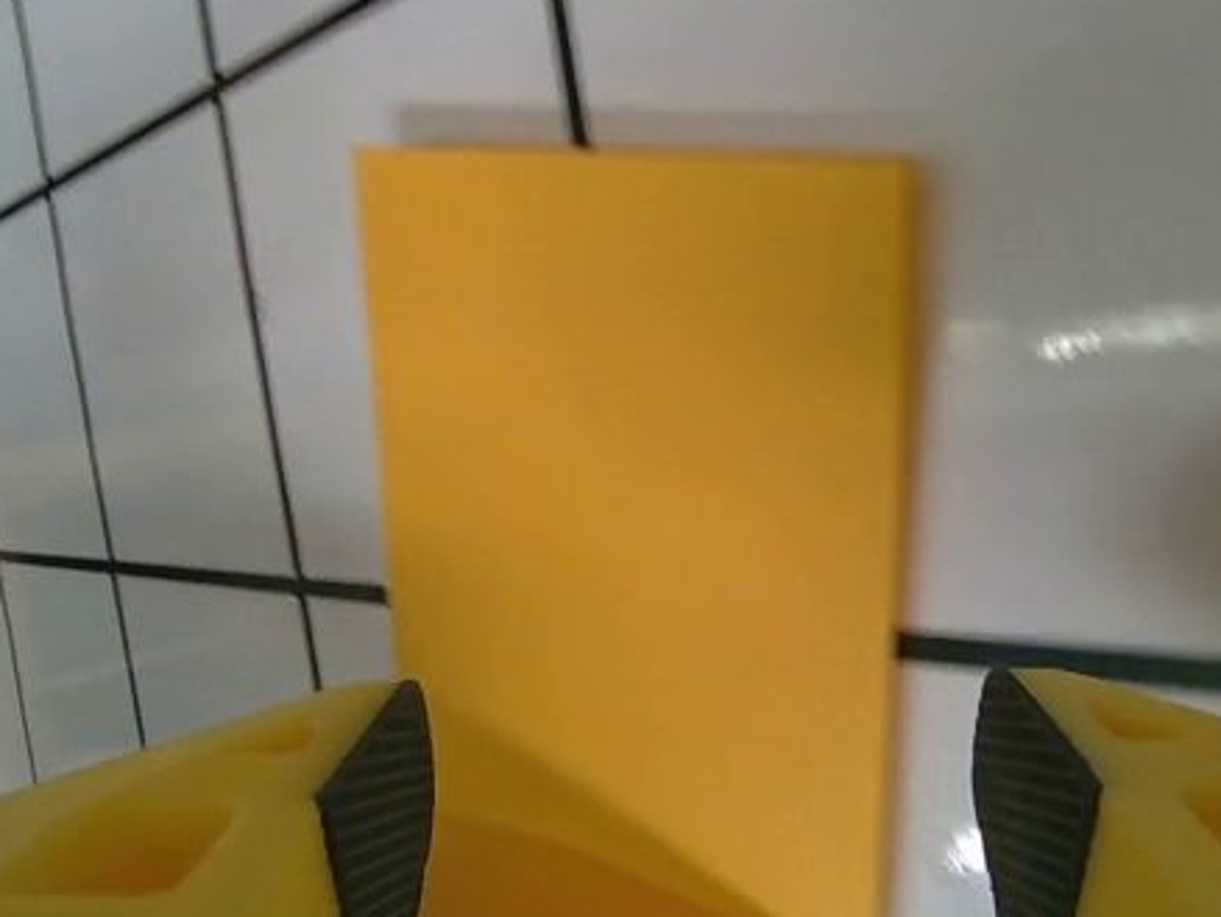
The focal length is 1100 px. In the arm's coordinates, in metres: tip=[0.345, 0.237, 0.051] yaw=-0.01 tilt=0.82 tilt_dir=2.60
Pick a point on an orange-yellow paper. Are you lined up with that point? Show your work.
Orange-yellow paper: pixel (645, 358)
Where the gripper would land if lowered vertically: (939, 613)
Offset right in the image ≈ -0.039 m
Offset up in the image ≈ 0.027 m
Image right, in the arm's axes = (cos(yaw), sin(yaw)) = (cos(-0.01), sin(-0.01)) = (1.000, -0.010)
Image up, in the arm's axes = (-sin(yaw), cos(yaw)) = (0.010, 1.000)
Move = offset right × image right + offset up × image up = -0.039 × (1.000, -0.010) + 0.027 × (0.010, 1.000) = (-0.039, 0.027) m
Target = tip + move = (0.345, 0.237) + (-0.039, 0.027) = (0.306, 0.264) m
Distance to move = √((-0.039)² + 0.027²) = 0.047 m
Lined up (within 0.02 m)? 0.047 ≥ 0.02, so no
